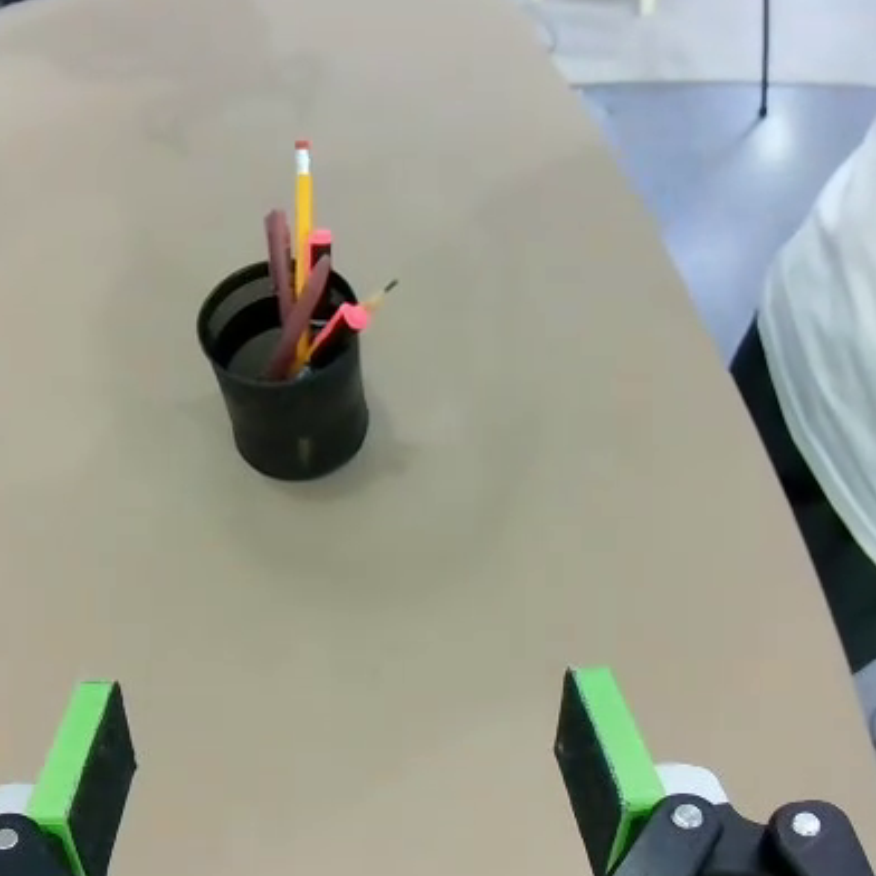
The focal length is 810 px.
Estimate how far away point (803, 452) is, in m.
0.58
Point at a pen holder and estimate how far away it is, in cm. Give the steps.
Pixel: (298, 427)
Edge pixels: (253, 264), (323, 472)
Size in the image = √((323 - 253)² + (472 - 264)²) = 219 px
Real size ≈ 12.2 cm
Distance = focal length · real size / size in the image = 810 · 12.2 / 219 = 45.1 cm
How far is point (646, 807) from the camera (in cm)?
9.8
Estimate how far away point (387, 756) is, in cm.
39.0
